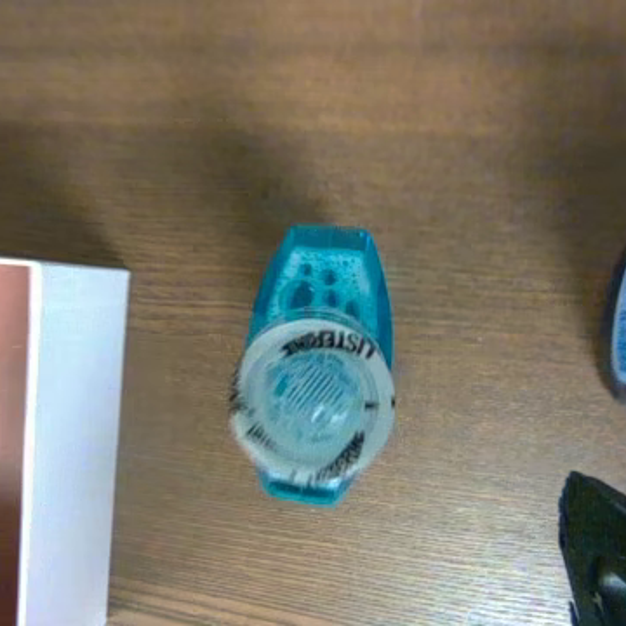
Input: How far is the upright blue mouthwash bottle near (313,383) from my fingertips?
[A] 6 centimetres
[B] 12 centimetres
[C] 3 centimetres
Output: C
